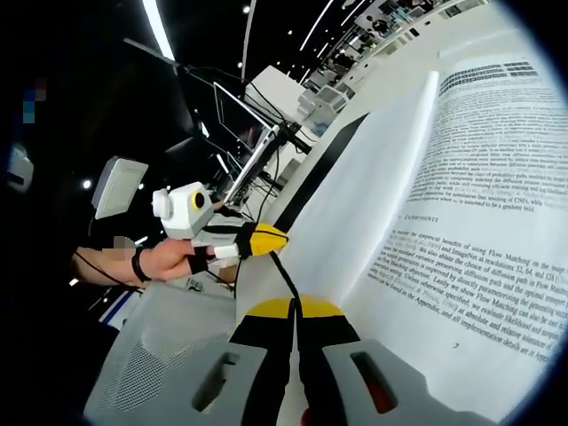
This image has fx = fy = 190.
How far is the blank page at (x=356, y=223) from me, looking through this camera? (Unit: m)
About 0.138 m from the camera.
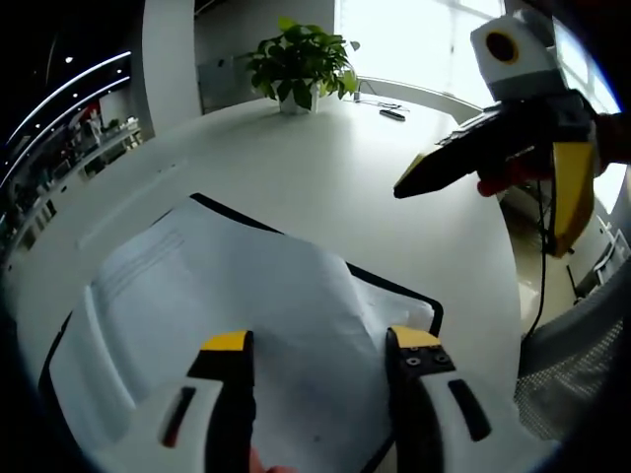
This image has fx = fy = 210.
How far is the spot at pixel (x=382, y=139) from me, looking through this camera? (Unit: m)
About 0.413 m from the camera.
